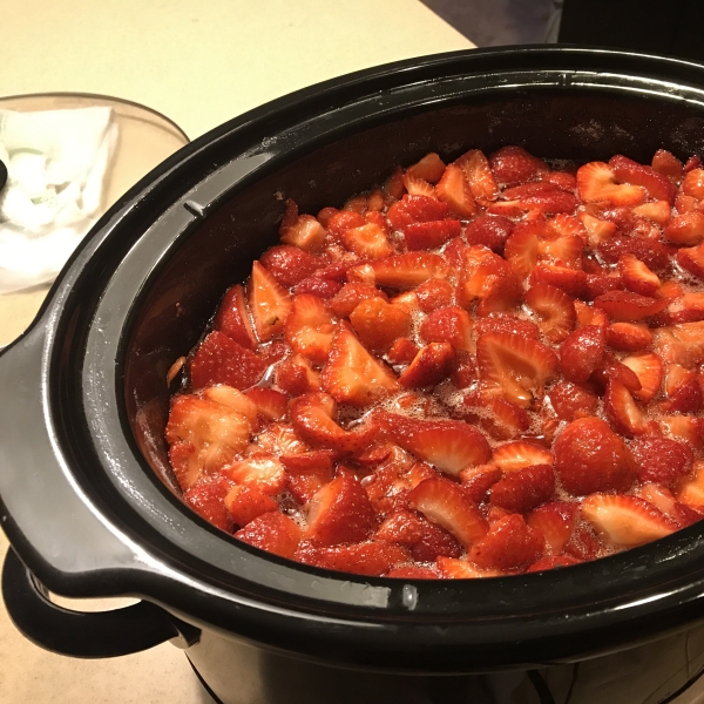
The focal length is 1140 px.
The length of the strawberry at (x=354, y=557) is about 36 millimetres.
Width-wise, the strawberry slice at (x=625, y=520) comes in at 16 millimetres.
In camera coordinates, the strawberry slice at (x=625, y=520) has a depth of 359 millimetres.
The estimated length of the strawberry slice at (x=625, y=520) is 31 millimetres.
